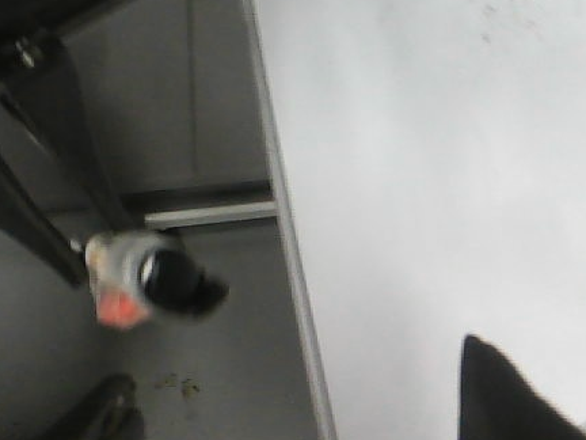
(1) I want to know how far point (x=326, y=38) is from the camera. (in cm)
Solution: around 58.9 cm
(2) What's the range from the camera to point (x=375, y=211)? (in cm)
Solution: around 49.5 cm
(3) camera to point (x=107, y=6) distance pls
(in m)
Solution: around 0.233 m
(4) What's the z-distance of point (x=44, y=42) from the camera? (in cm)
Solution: around 22.0 cm
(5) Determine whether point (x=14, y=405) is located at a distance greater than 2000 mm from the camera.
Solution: no
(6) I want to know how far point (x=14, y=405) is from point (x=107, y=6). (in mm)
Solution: around 1091 mm
